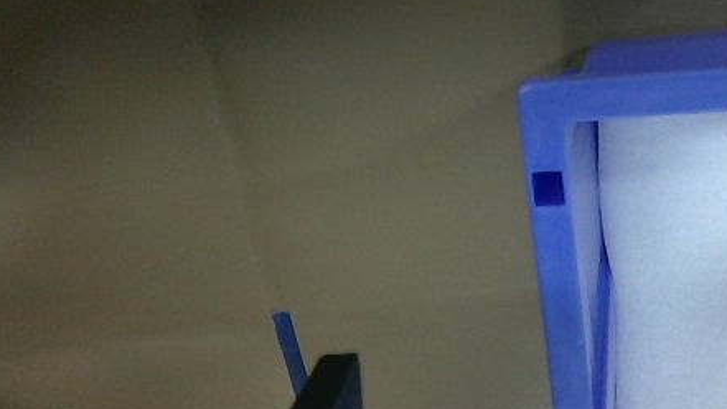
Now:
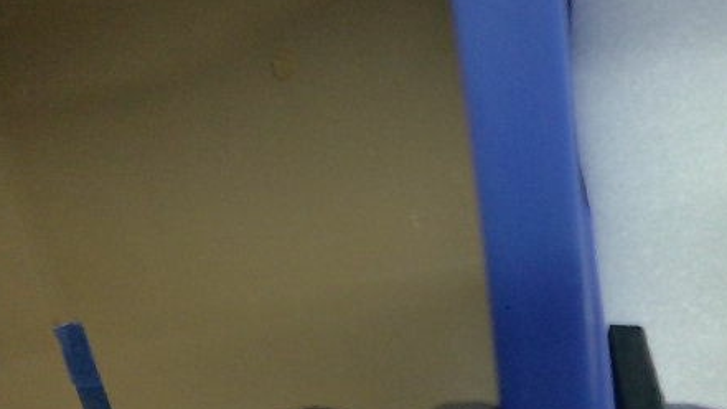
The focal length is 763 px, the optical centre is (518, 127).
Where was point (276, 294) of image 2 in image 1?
[413, 300]
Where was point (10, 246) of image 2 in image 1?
[246, 261]
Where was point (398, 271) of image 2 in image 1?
[492, 290]
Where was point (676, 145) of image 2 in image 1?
[672, 227]
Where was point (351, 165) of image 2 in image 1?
[466, 223]
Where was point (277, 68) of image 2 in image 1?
[422, 161]
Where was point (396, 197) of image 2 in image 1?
[493, 243]
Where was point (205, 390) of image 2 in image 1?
[364, 358]
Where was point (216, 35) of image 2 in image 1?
[384, 139]
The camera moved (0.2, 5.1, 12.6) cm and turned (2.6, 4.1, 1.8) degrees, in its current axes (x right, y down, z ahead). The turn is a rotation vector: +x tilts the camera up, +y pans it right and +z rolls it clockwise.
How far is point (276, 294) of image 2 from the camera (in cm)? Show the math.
In image 1: (413, 300)
Lens distortion: small
With the camera's turn undone = (413, 300) rotated by (-2.6, -4.1, -1.8) degrees = (361, 343)
Disparity in x = 361 - 276 = 85 px
Pixels from centre = 361 - 518 = -157 px
Depth = (focal length · move right - pixels from centre · move ahead) / disparity = (763 · 0.2 - (-157) · 12.6) / 85 = (152.6 - (-1978.2)) / 85 = 2130.8 / 85 = 25.1 cm
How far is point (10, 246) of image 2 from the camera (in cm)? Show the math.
In image 1: (246, 261)
Lens distortion: small
With the camera's turn undone = (246, 261) rotated by (-2.6, -4.1, -1.8) degrees = (185, 311)
Disparity in x = 185 - 10 = 175 px
Pixels from centre = 185 - 518 = -333 px
Depth = (focal length · move right - pixels from centre · move ahead) / disparity = (763 · 0.2 - (-333) · 12.6) / 175 = (152.6 - (-4195.8)) / 175 = 4348.4 / 175 = 24.8 cm
